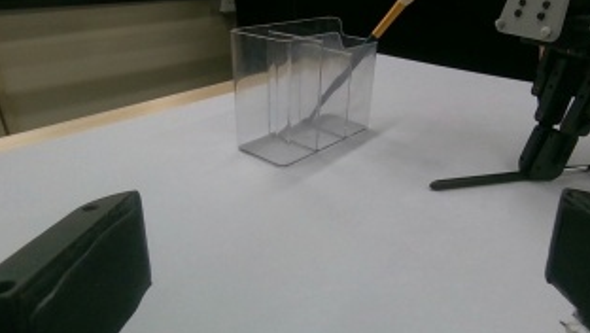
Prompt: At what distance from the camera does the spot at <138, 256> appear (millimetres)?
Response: 82

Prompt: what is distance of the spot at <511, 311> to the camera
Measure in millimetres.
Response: 199

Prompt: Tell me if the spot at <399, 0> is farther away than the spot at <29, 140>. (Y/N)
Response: N.

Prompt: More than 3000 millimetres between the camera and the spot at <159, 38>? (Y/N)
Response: N.

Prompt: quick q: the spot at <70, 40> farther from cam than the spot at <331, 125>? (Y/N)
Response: Y.

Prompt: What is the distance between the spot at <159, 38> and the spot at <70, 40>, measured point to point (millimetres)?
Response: 332

